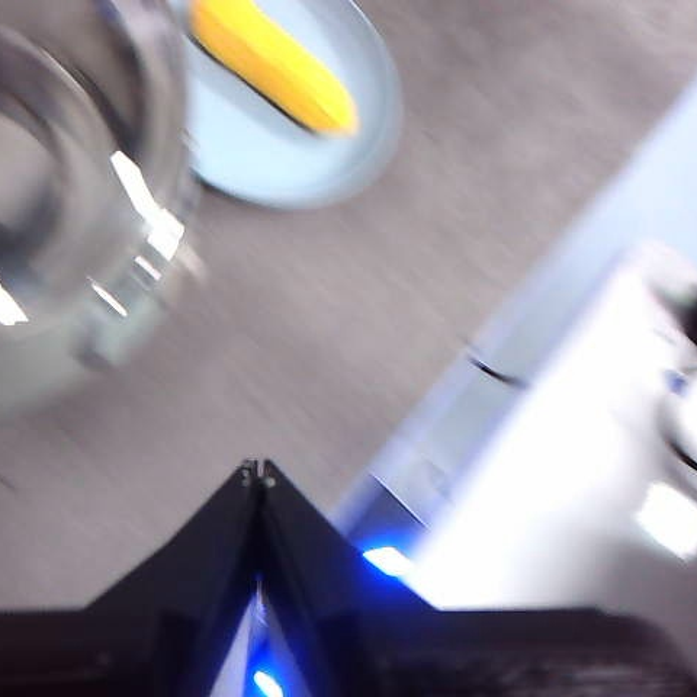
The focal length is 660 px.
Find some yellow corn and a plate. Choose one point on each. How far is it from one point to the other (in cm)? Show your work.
Yellow corn: at (235, 32), depth ≈ 43.6 cm
Plate: at (251, 153), depth ≈ 44.4 cm
Gap in the image plane ≈ 7.7 cm
Depth gap = 44.4 - 43.6 = 0.8 cm
Distance = sqrt(gap in the image plane^2 + depth gap^2) = sqrt(7.7^2 + 0.8^2) = 7.7 cm
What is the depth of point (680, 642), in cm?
42.8
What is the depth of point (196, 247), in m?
0.420
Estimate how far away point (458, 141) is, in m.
0.500
